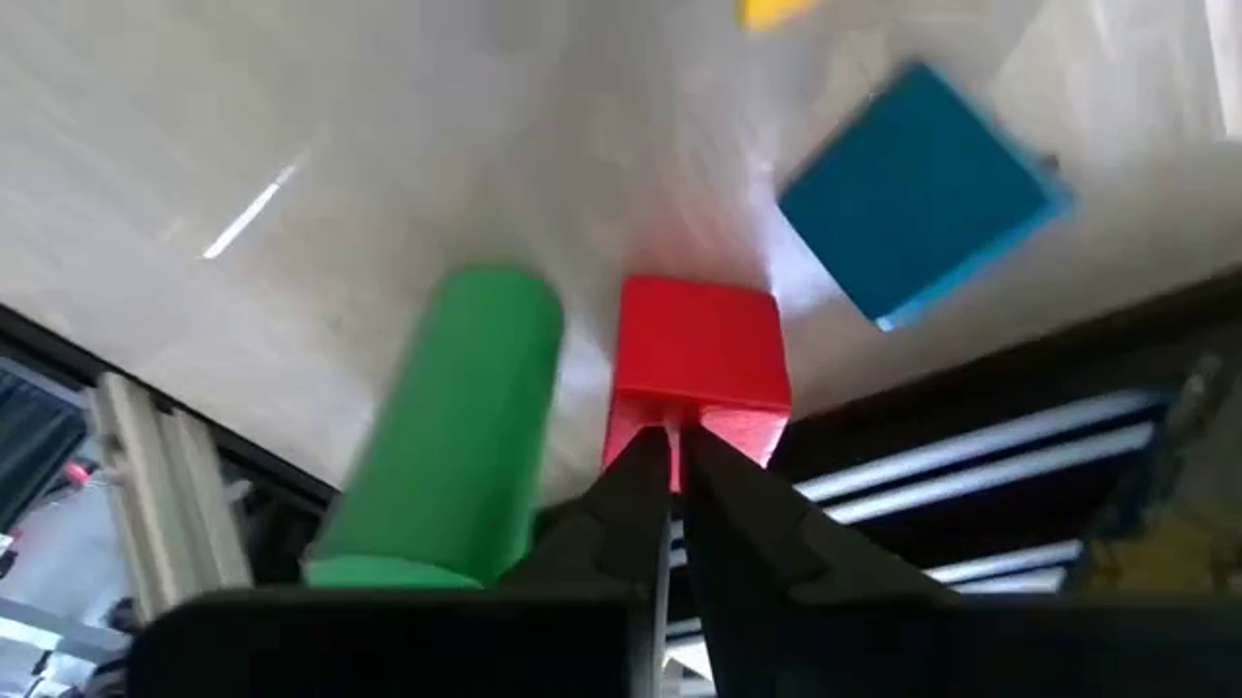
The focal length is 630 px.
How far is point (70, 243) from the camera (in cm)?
13.5
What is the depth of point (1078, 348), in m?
0.128
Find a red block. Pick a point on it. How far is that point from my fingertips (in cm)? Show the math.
Where the fingertips would meet: pixel (678, 455), depth ≈ 10.9 cm
Red block: pixel (703, 359), depth ≈ 11.1 cm
Ahead = object depth - fingertip depth = 11.1 - 10.9 = 0.2 cm
Right of the fingertips ≈ 0.5 cm
Down from the fingertips ≈ -1.6 cm
Distance = √(ahead² + right² + down²) = √(0.2² + 0.5² + (-1.6)²) = 1.7 cm
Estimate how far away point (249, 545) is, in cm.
17.7
